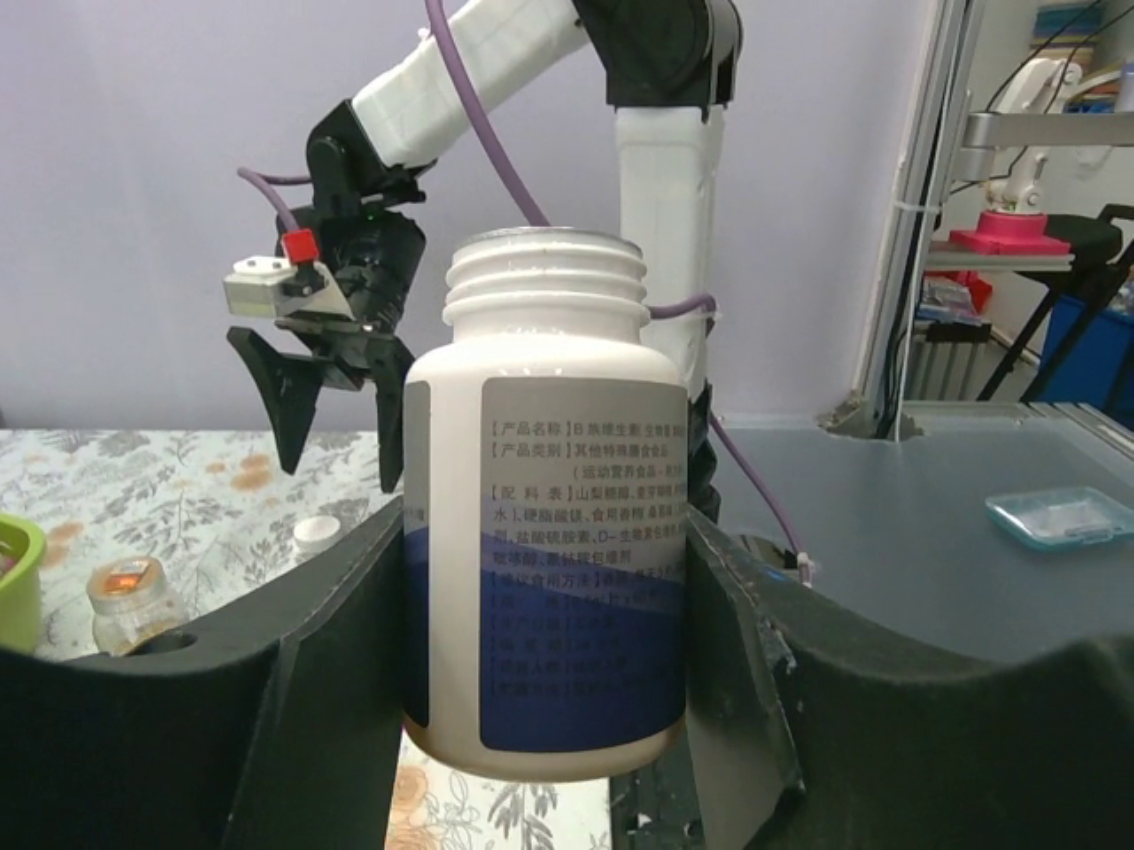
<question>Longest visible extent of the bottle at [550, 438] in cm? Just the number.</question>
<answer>8.4</answer>
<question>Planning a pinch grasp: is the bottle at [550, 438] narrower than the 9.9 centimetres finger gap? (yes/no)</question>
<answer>yes</answer>
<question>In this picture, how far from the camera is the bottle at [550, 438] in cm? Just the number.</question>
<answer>10.2</answer>
